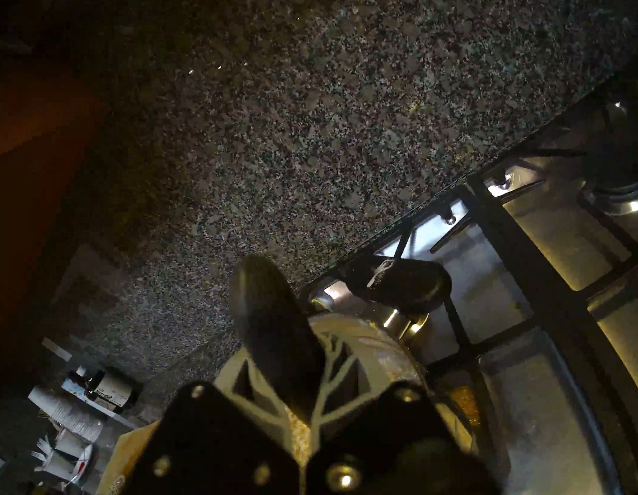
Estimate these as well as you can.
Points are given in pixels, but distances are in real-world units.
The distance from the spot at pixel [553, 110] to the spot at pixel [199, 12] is 0.523 m.
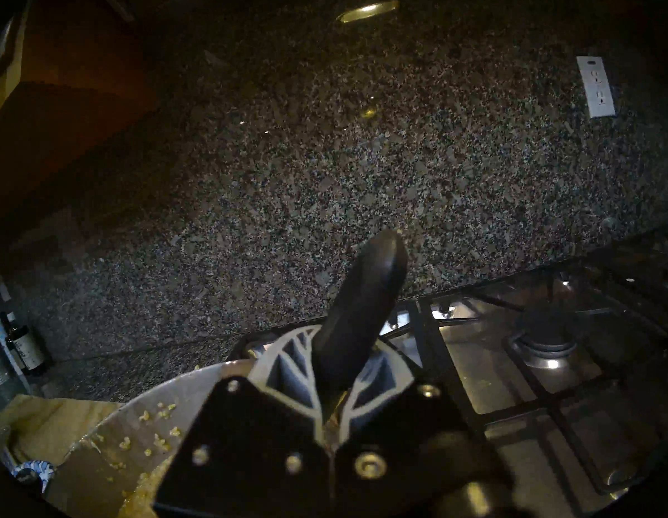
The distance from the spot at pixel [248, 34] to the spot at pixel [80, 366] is 0.868 m.
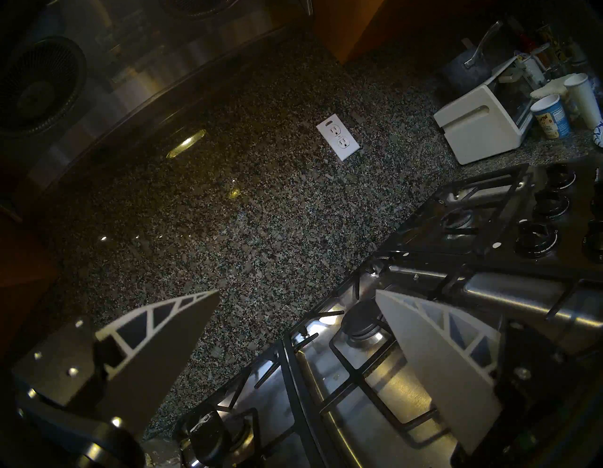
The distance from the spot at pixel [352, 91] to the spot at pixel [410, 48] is 0.316 m.
